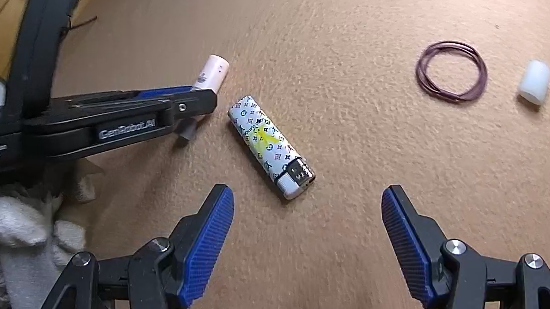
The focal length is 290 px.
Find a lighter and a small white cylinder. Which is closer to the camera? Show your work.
Lighter: at (270, 144), depth ≈ 18.1 cm
Small white cylinder: at (534, 82), depth ≈ 14.7 cm
Compare the depths: 14.7 < 18.1
Closer to the camera: small white cylinder
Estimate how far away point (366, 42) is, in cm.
21.1
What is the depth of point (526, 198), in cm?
12.9
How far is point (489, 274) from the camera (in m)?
0.063
